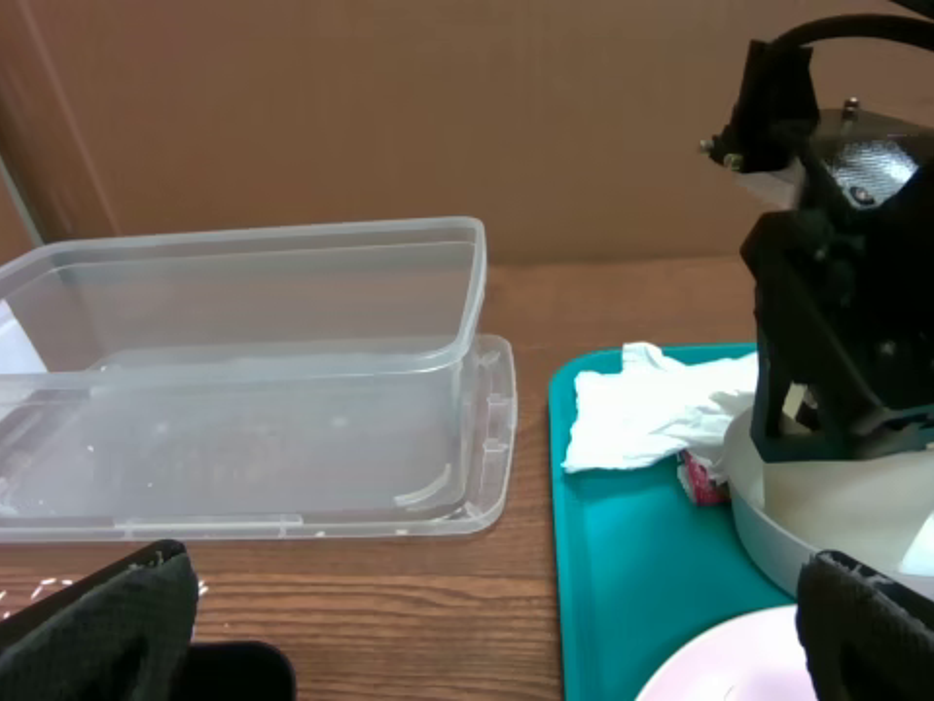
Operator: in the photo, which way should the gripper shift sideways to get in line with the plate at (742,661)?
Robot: right
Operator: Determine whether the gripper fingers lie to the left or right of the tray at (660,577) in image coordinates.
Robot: left
